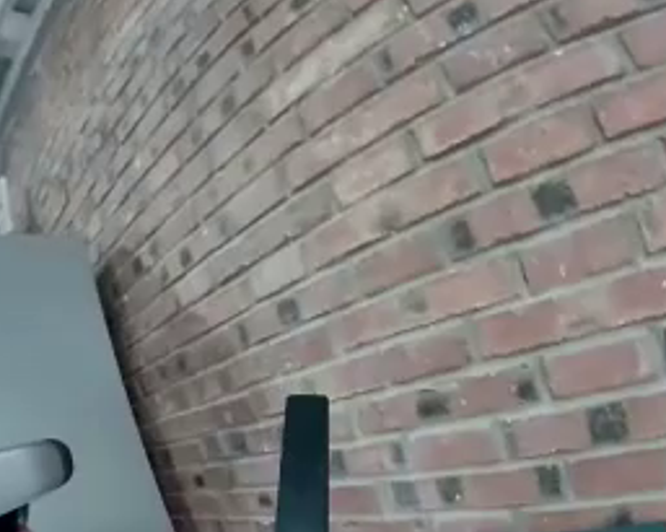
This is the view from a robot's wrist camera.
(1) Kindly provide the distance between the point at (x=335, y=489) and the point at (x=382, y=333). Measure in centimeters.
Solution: 25.6 centimeters or so.
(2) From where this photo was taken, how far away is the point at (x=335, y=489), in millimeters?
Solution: 529 millimeters.
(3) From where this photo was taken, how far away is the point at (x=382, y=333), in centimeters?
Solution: Approximately 50.2 centimeters.
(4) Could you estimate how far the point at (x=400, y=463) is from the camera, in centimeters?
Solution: The depth is 47.7 centimeters.
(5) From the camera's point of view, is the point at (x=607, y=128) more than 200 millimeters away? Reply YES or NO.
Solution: YES
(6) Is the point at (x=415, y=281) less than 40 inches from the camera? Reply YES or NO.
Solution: YES
